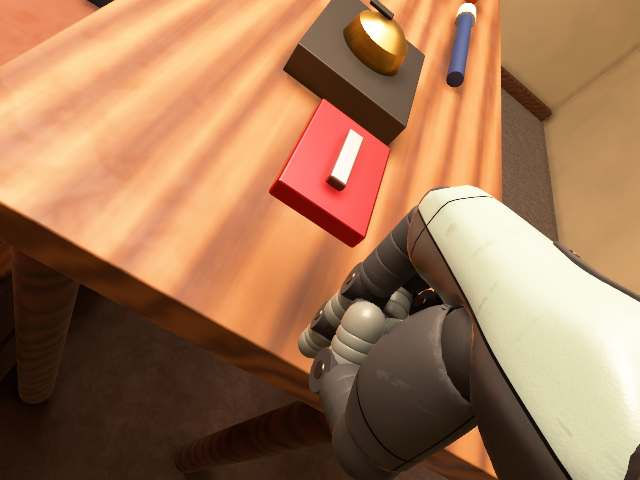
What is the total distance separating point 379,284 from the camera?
0.156m

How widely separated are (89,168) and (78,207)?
0.031 m

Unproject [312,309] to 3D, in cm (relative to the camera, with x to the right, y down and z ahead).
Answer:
(-0.6, 5.2, 31.4)

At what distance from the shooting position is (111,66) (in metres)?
0.323

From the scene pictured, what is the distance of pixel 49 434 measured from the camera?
2.738 feet

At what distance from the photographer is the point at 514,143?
2.785 metres

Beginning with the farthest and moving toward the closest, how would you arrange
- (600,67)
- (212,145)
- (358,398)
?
(600,67)
(212,145)
(358,398)

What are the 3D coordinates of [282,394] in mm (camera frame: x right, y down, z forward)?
(-101, 416, 1126)

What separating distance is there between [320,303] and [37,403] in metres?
0.828

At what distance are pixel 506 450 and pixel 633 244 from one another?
2.437m

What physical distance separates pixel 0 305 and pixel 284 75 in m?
0.461

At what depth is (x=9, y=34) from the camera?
569mm

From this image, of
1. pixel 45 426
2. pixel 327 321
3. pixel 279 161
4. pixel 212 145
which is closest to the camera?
pixel 327 321

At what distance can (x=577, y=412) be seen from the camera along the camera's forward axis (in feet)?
0.215

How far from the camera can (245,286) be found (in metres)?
0.294

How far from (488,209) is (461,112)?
21.97 inches

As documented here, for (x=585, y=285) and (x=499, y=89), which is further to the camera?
(x=499, y=89)

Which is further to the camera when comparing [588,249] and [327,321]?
[588,249]

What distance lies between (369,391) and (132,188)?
0.782ft

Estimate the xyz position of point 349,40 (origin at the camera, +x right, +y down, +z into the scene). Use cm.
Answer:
(3.2, -21.9, 45.9)

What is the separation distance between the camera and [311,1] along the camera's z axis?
0.539 m

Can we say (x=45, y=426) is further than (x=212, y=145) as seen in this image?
Yes

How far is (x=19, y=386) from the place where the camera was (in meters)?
0.762
